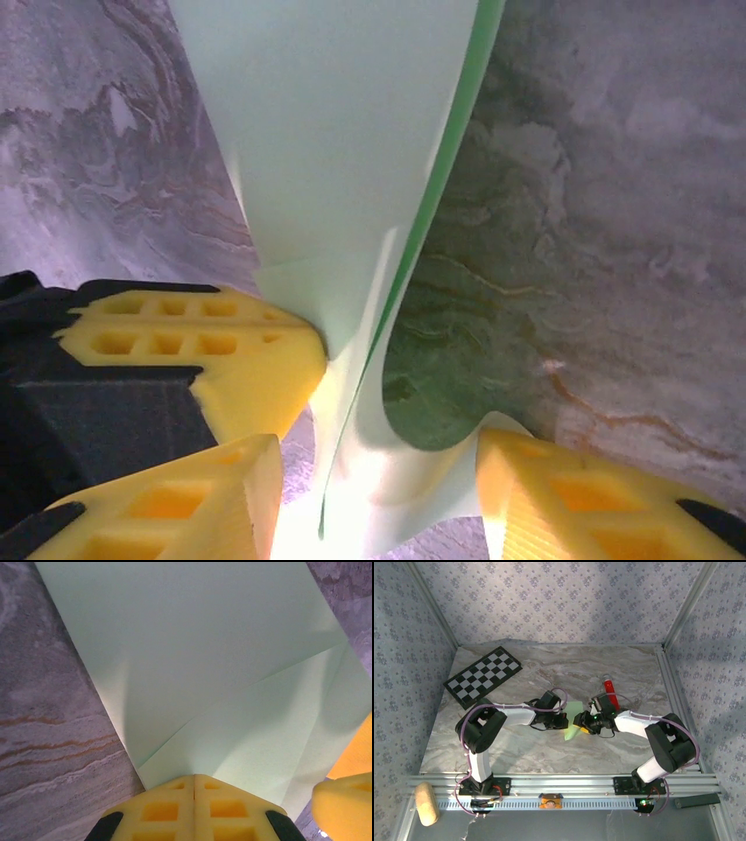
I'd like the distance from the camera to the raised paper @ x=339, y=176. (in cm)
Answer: Approximately 10.5 centimetres
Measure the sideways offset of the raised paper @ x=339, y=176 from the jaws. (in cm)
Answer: Left: 0.9 centimetres
